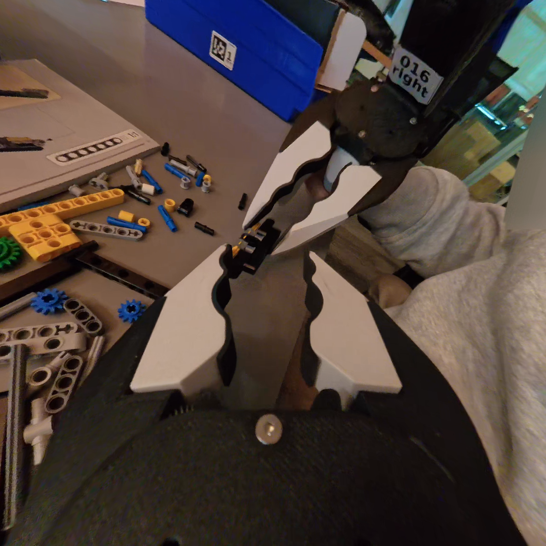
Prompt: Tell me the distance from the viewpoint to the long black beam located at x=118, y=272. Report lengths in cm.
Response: 13.8cm

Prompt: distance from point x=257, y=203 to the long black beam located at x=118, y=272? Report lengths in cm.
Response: 10.2cm

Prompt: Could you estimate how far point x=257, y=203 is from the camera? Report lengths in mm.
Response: 171mm

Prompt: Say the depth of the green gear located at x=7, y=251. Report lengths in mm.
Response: 119mm

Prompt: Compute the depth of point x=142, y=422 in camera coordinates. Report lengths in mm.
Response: 54mm

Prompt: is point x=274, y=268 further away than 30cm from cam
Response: No

